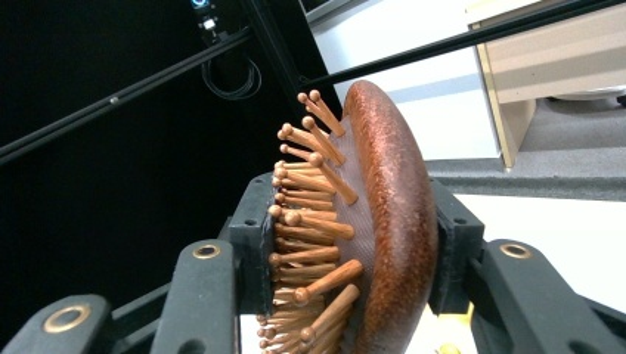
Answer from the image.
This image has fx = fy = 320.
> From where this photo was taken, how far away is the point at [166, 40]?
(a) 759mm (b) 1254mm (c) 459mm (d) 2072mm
b
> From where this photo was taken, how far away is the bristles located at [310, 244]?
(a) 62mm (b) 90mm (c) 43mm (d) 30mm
b
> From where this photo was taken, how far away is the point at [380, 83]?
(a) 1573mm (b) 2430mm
a
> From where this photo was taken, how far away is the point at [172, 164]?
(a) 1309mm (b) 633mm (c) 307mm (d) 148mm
a
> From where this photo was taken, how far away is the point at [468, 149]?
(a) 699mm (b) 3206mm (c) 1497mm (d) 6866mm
c
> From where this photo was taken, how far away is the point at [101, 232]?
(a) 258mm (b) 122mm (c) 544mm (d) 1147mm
d
